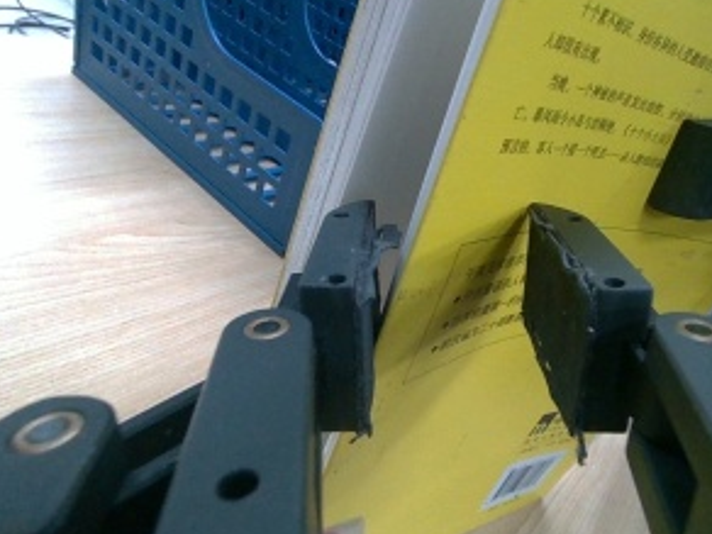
The picture puts the spot at (130, 259) at a depth of 11.4 inches.
The distance separating the spot at (396, 164) and the loose cover seen at (586, 74) is roughly 1.5 inches.
Along the camera's viewing axis, the loose cover seen at (586, 74) is 3.5 inches out.
The depth of the spot at (45, 52) is 17.4 inches.
The camera's distance to the spot at (396, 164) comes out to 4.0 inches.
The spot at (208, 298) is at a depth of 11.1 inches.
From the viewpoint of this photo, the spot at (366, 108) is 3.8 inches away.
